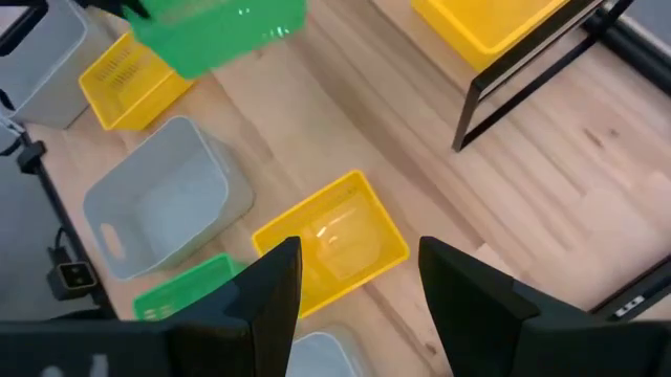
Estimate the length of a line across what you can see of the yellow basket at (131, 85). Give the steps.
Physical size ≈ 12.3 cm
Opposite edges: (101, 57), (157, 115)
Apparent size = √((157 - 101)² + (115 - 57)²) = 81 px
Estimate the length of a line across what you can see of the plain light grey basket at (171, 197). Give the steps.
Physical size ≈ 15.2 cm
Opposite edges: (128, 157), (198, 247)
Apparent size = √((198 - 128)² + (247 - 157)²) = 114 px
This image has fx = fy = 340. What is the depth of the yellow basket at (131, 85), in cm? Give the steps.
Depth = focal length · physical size / apparent size = 340 · 12.3 / 81 = 51.6 cm
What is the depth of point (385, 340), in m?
0.402
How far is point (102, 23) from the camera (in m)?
0.600
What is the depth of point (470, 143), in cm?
41.2
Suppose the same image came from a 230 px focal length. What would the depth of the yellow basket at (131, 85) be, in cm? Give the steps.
Depth = focal length · physical size / apparent size = 230 · 12.3 / 81 = 34.9 cm
